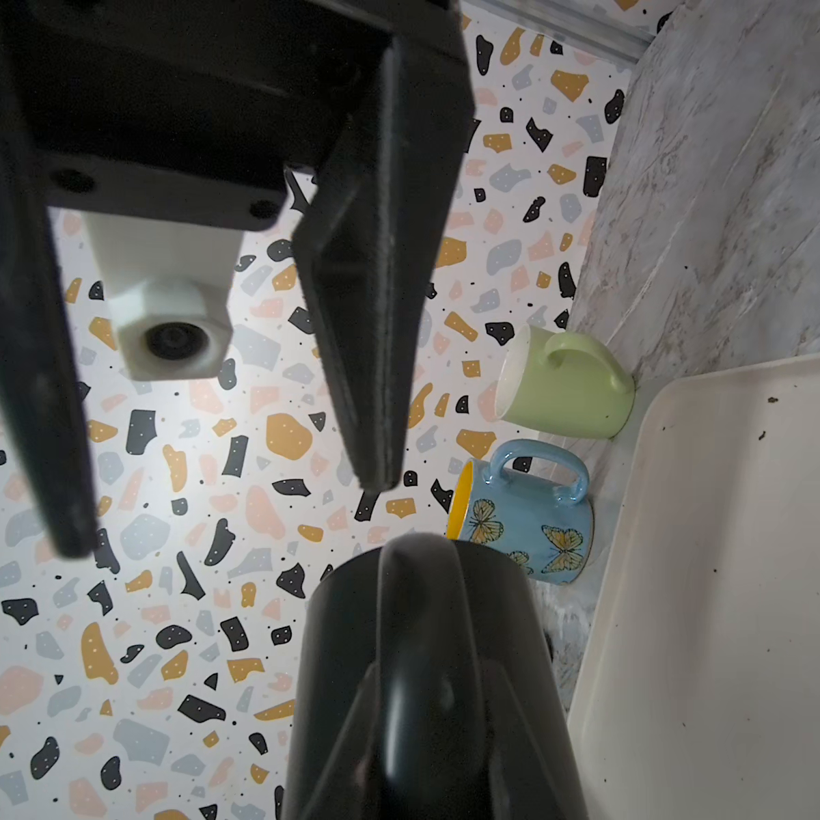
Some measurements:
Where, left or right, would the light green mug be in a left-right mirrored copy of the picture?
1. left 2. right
1. left
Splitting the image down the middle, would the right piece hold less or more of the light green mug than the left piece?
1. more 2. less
1. more
